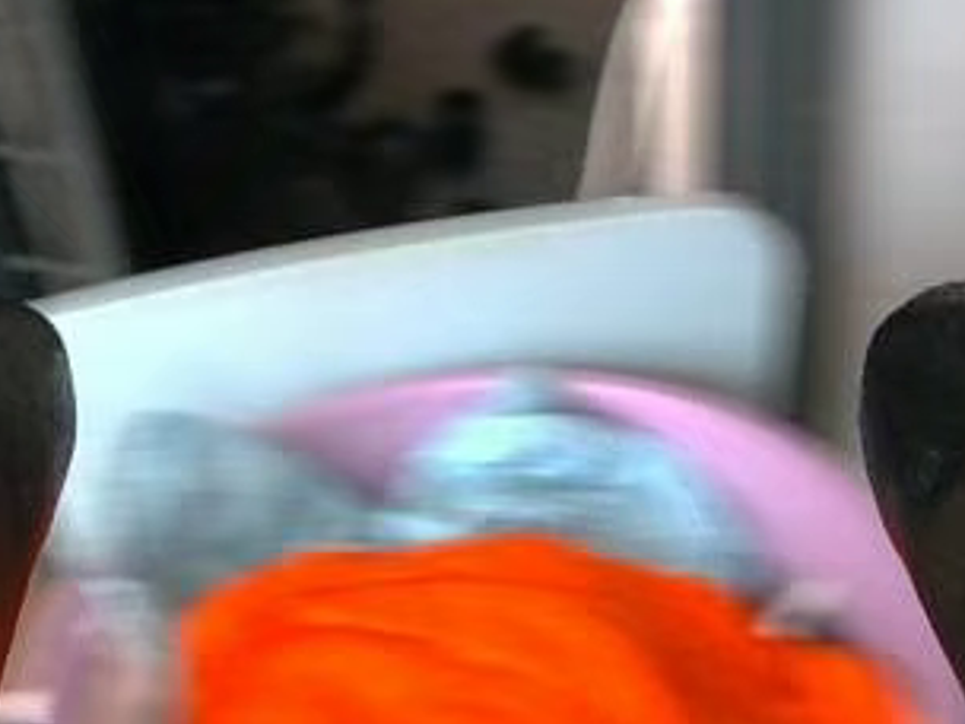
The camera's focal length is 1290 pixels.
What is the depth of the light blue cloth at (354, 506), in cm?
52.6
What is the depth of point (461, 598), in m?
0.47
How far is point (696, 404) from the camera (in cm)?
54.2
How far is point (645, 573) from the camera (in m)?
0.49
